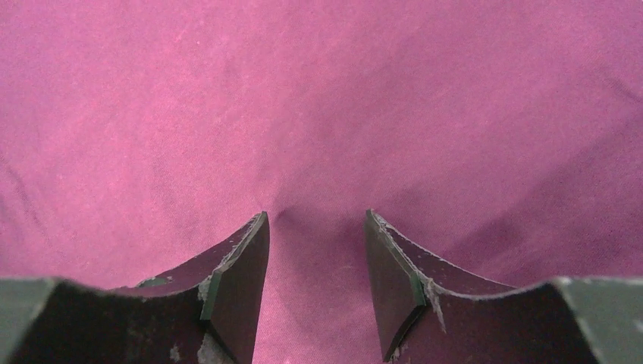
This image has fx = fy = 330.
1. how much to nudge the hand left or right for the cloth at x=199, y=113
5.9 centimeters to the left or so.
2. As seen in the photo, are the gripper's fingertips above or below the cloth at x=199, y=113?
In the photo, the gripper's fingertips are below the cloth at x=199, y=113.
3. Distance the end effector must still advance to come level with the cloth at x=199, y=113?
About 5.0 centimeters, forward only.
